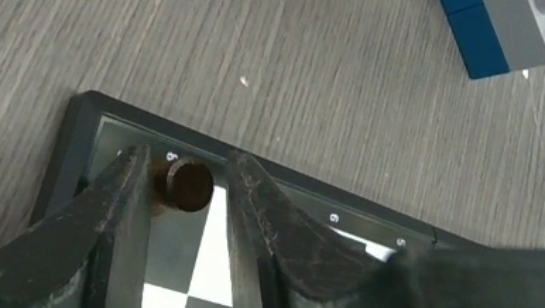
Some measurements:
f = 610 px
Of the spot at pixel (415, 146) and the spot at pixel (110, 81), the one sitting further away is the spot at pixel (415, 146).
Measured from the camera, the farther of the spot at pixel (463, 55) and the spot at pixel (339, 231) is the spot at pixel (463, 55).
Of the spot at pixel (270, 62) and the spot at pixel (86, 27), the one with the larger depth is the spot at pixel (270, 62).
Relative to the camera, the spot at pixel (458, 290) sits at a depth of 0.04 m.
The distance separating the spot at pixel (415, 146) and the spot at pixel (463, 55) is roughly 0.05 m.
